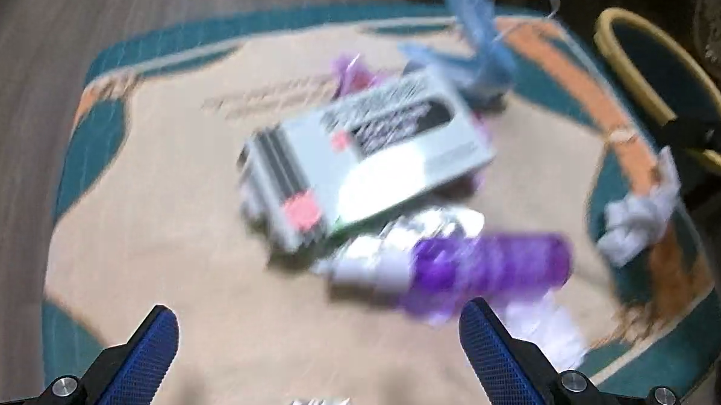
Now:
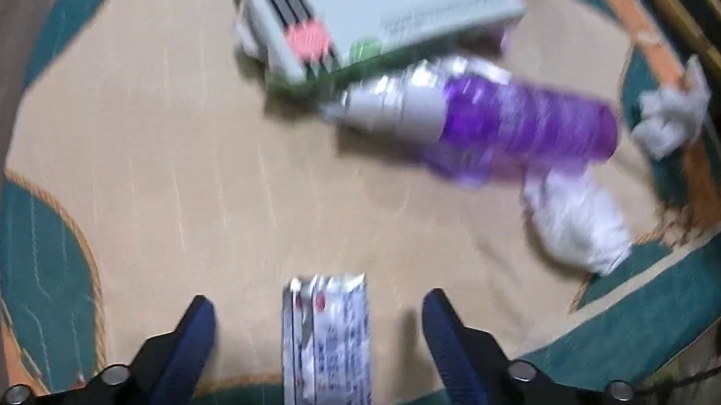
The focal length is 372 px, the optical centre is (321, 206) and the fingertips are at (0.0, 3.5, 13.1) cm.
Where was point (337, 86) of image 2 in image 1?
[327, 246]
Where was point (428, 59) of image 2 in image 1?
[405, 214]
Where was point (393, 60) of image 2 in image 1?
[375, 219]
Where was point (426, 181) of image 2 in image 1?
[400, 322]
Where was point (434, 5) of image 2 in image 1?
[410, 166]
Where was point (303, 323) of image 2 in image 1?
out of view
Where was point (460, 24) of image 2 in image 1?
[432, 184]
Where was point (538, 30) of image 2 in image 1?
[511, 156]
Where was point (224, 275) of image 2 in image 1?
[239, 399]
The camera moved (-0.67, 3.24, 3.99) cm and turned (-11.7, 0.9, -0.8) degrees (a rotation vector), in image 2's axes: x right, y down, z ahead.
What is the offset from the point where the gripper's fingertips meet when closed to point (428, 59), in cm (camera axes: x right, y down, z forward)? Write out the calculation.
Same point in image 1: (405, 214)
Lens distortion: too large to triangulate
Depth ≈ 15.6 cm
Right of the camera ≈ 4.9 cm
Down from the camera ≈ -6.8 cm
From the fingertips = (right, down, depth) - fingertips = (4.9, -6.8, 15.6) - (0.0, 3.5, 13.1) = (4.9, -10.3, 2.5) cm
Between the fingers? no
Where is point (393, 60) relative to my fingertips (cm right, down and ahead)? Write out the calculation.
Same point in image 1: (375, 219)
Lens distortion: too large to triangulate
Depth ≈ 14.7 cm
Right of the camera ≈ 3.1 cm
Down from the camera ≈ -6.2 cm
From the fingertips = (right, down, depth) - fingertips = (3.1, -6.2, 14.7) - (0.0, 3.5, 13.1) = (3.1, -9.7, 1.6) cm
Between the fingers? no
